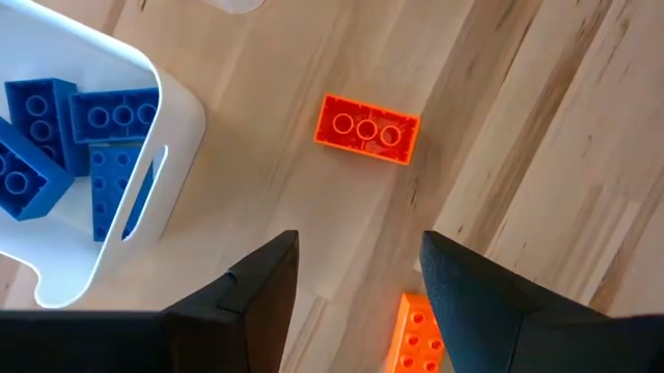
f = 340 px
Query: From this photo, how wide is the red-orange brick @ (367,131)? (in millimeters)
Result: 32 millimeters.
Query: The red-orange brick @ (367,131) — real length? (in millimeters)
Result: 66 millimeters.
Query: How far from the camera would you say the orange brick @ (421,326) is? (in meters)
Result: 0.229 meters.
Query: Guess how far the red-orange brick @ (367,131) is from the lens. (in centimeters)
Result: 22.3 centimeters.
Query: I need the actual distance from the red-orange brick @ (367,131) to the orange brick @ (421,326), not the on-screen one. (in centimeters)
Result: 13.8 centimeters.
